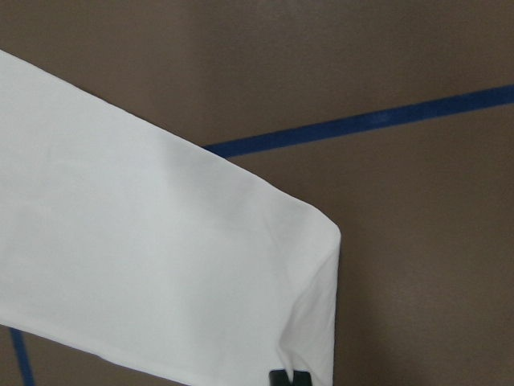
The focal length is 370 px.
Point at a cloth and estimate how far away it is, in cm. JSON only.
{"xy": [152, 256], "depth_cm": 24.6}
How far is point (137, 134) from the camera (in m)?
0.239
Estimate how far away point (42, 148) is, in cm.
25.0
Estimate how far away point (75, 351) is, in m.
0.270
